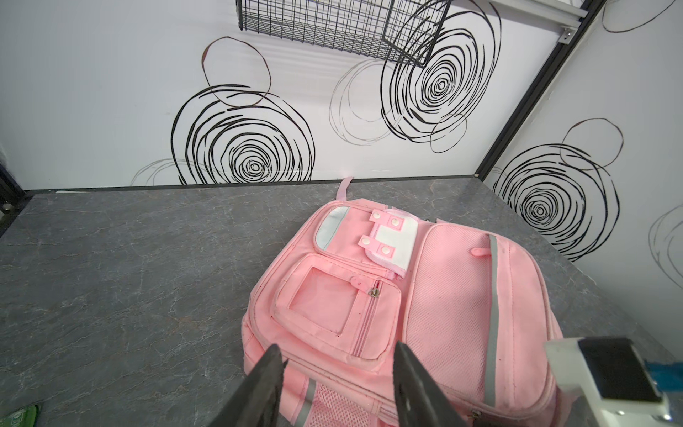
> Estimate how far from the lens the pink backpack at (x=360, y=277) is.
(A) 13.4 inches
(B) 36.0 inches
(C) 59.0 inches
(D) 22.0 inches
A
